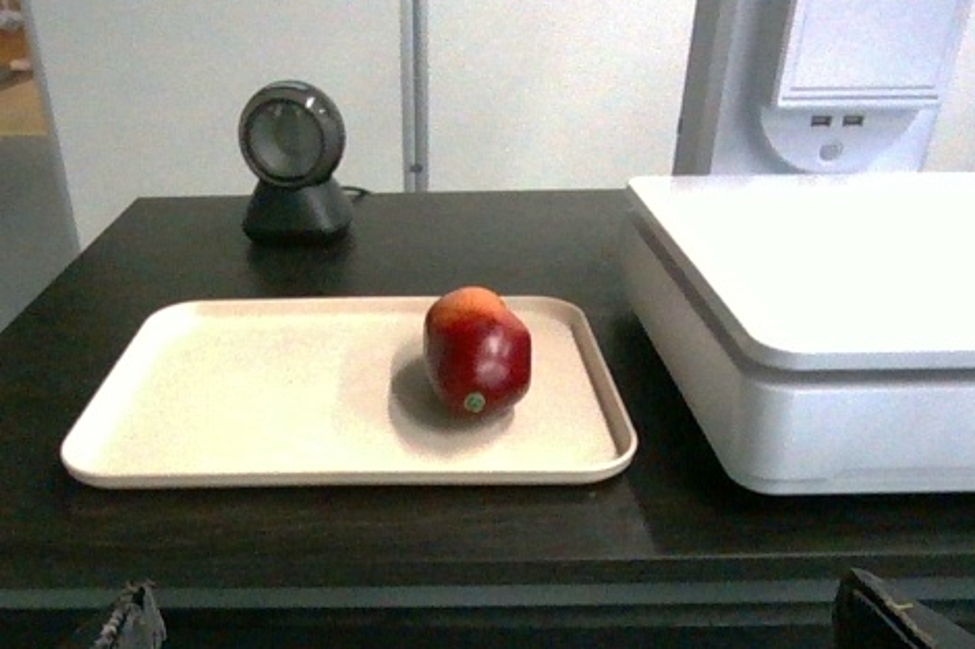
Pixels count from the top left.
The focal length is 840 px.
Q: Give the 3D coordinates of the dark red mango relative to the camera origin, in mm, with the axis convention x right, y down, z forward.
A: 36, -39, 444
Q: Determine the vector, in mm, from the camera's origin to the round black scanner, with components along x right, y down, z forward.
A: -99, -226, 720
